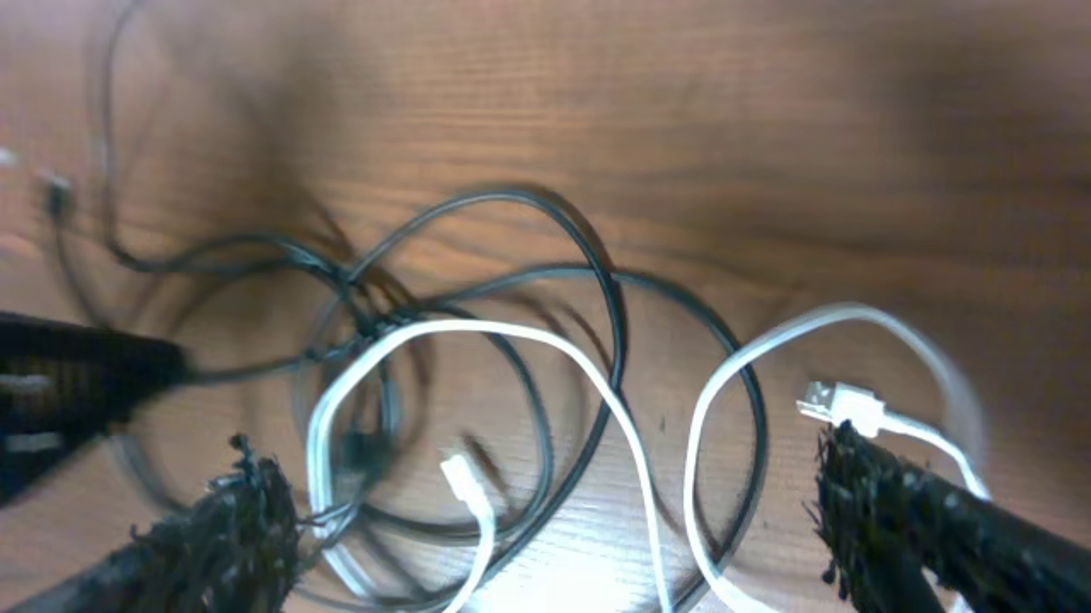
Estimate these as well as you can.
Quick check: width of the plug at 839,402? The plug at 839,402: about 1.6cm.
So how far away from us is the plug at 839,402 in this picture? Its depth is about 21.0cm.
